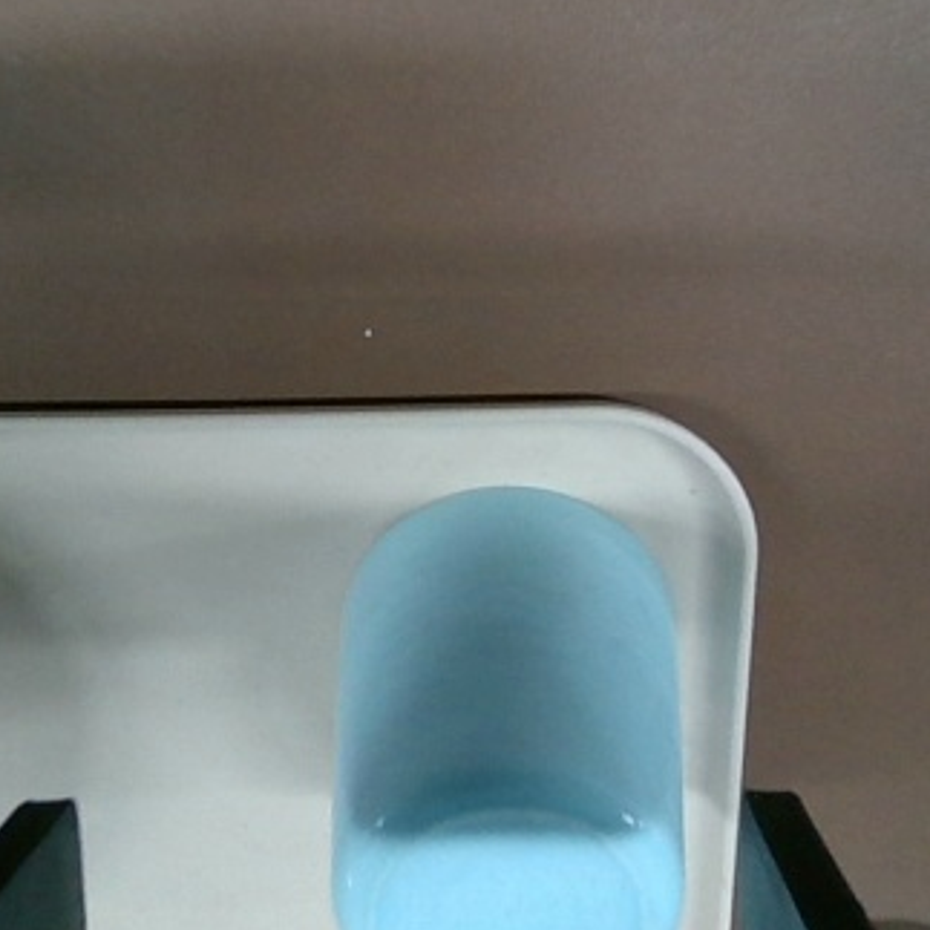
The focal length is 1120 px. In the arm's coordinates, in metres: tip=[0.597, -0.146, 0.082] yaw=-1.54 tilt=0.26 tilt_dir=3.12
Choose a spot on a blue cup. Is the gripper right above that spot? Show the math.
Blue cup: at (508, 830)
Where the gripper would land: (422, 756)
Offset right in the image ≈ 0.013 m
Offset up in the image ≈ -0.004 m
Image right, in the arm's axes = (cos(yaw), sin(yaw)) = (cos(-1.54), sin(-1.54)) = (0.031, -1.000)
Image up, in the arm's axes = (-sin(yaw), cos(yaw)) = (1.000, 0.031)
Move = offset right × image right + offset up × image up = 0.013 × (0.031, -1.000) + (-0.004) × (1.000, 0.031) = (-0.004, -0.013) m
Target = tip + move = (0.597, -0.146) + (-0.004, -0.013) = (0.593, -0.159) m
Distance to move = √((-0.004)² + (-0.013)²) = 0.014 m
Lined up (within 0.02 m)? 0.014 < 0.02, so yes
